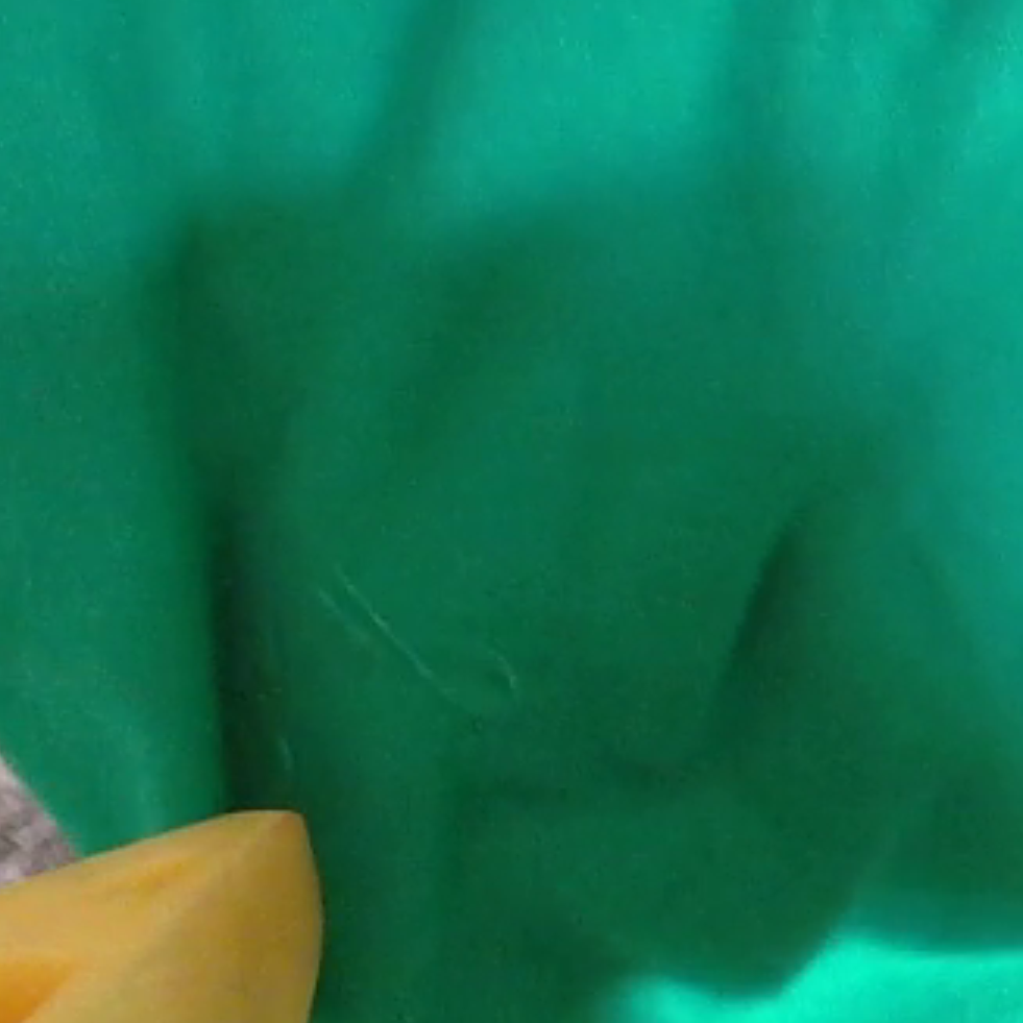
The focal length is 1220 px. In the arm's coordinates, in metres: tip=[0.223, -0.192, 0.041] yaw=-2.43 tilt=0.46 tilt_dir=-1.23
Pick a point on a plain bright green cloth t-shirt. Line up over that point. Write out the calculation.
Plain bright green cloth t-shirt: at (705, 301)
Going straight down, the gripper lands at: (667, 757)
Offset right in the picture ~ 0.005 m
Offset up in the picture ~ 0.044 m
Picture right, in the arm's axes = (cos(yaw), sin(yaw)) = (cos(-2.43), sin(-2.43)) = (-0.757, -0.653)
Picture up, in the arm's axes = (-sin(yaw), cos(yaw)) = (0.653, -0.757)
Move = offset right * picture right + offset up * picture up = 0.005 * (-0.757, -0.653) + 0.044 * (0.653, -0.757) = (0.025, -0.037) m
New position = tip + move = (0.223, -0.192) + (0.025, -0.037) = (0.248, -0.229) m
Distance to move = sqrt(0.025**2 + (-0.037)**2) = 0.045 m
Already lined up (within 0.02 m)? 0.045 >= 0.02, so no
